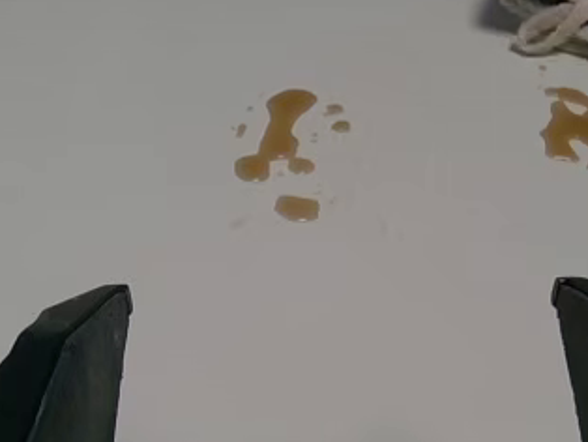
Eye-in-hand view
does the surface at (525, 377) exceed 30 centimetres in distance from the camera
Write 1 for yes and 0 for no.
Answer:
0
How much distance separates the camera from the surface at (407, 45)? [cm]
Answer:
41.7 centimetres
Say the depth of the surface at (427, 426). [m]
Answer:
0.222 metres
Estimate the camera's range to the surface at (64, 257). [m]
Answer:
0.264 metres
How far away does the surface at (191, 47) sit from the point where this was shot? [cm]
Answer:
39.5 centimetres
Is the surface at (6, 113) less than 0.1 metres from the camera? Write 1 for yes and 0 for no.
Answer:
0
